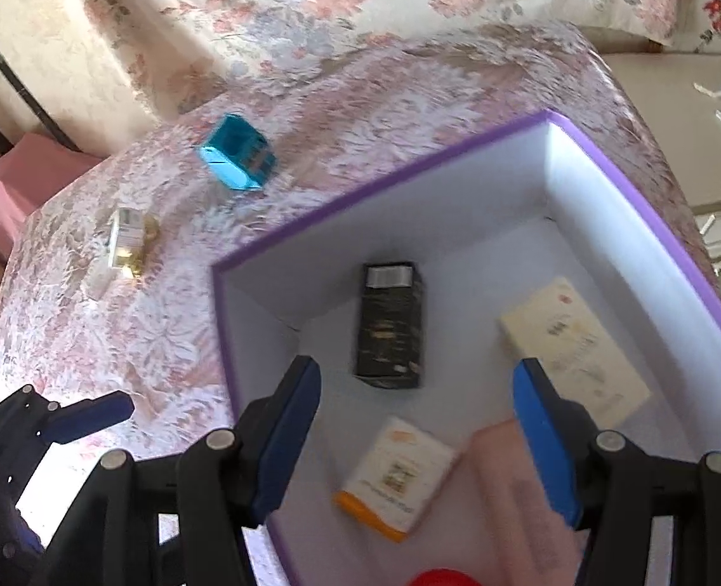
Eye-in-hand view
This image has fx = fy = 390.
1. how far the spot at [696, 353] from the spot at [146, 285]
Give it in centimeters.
52.4 cm
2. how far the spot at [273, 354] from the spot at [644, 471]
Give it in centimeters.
24.4 cm
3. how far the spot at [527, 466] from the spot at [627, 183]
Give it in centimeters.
17.1 cm
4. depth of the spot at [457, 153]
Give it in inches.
8.8 in
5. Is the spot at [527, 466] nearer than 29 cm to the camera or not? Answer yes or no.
Yes
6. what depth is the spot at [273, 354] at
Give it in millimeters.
271 mm
